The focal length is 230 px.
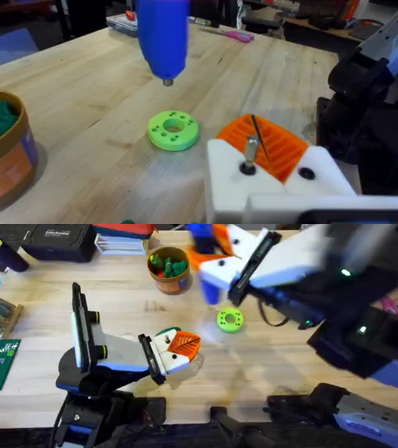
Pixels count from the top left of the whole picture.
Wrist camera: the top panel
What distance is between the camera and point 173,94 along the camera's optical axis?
50.9cm

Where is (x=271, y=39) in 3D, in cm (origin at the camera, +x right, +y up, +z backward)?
(29.3, 29.5, -89.4)

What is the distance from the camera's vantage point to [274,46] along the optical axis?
82.8 cm

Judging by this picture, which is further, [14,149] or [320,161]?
[14,149]

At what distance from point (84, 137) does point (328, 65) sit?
750 millimetres

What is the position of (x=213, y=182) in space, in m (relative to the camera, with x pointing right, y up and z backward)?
(0.008, -0.031, -0.103)

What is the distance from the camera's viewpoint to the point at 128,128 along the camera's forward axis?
40.7 centimetres

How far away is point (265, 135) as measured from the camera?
5.46 inches

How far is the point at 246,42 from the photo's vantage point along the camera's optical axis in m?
0.83

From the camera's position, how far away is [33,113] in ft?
1.34

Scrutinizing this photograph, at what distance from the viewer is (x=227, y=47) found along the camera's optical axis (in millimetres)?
774

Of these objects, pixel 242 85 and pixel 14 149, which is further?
pixel 242 85

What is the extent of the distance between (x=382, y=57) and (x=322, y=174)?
34.8 cm

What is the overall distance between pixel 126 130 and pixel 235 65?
399 mm

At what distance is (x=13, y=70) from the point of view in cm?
51.0

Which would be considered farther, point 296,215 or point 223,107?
point 223,107

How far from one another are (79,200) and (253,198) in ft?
0.92
